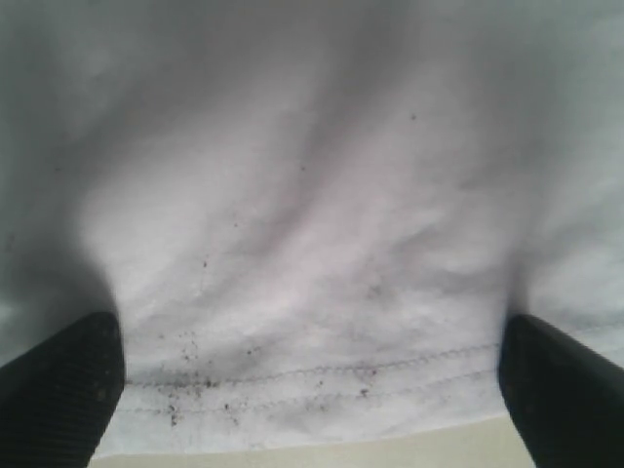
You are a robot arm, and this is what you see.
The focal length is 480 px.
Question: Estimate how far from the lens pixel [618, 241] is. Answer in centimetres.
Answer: I'd estimate 11.4 centimetres.

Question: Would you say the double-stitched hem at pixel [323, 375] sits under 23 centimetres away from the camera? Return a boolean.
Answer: true

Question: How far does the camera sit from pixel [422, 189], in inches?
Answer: Its depth is about 4.5 inches.

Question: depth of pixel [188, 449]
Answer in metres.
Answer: About 0.123 metres from the camera.

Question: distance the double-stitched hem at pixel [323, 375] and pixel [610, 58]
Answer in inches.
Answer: Straight line: 3.9 inches.

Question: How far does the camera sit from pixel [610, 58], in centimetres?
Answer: 10.7 centimetres.

